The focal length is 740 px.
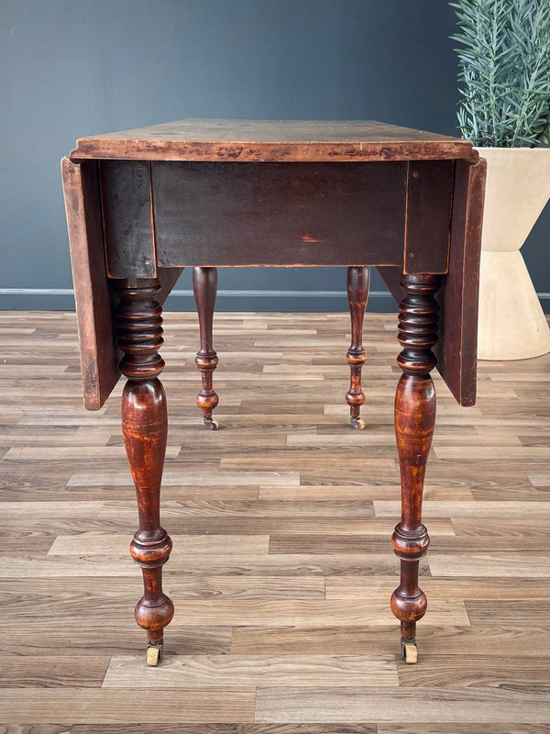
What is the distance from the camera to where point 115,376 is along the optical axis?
1095 millimetres

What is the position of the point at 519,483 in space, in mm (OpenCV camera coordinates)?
(584, 280, 1768)

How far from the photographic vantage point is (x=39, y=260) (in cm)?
349

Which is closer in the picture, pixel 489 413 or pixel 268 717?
pixel 268 717

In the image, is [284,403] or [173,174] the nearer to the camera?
[173,174]

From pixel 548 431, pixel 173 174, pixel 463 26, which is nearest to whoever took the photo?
pixel 173 174

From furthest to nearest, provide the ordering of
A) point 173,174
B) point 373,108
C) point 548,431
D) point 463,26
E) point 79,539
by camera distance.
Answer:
point 373,108 > point 463,26 > point 548,431 > point 79,539 > point 173,174

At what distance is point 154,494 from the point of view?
3.74 feet

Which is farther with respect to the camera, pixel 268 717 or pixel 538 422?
pixel 538 422

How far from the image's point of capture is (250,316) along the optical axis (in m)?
3.41

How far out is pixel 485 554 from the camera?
1478 mm

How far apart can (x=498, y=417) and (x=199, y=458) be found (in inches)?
35.4

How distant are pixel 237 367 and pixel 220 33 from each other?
1563mm

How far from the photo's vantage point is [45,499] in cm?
170

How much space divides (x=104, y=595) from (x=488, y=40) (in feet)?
7.56

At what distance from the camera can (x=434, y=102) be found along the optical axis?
325 centimetres

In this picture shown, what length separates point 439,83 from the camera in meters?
3.23

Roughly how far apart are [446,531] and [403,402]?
1.87 feet

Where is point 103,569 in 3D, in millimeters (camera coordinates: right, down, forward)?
(-333, 392, 1433)

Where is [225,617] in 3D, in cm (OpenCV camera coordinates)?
(-9, 44, 129)

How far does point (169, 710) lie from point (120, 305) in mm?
595

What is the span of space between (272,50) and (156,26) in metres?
0.52

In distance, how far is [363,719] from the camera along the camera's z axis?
1062mm
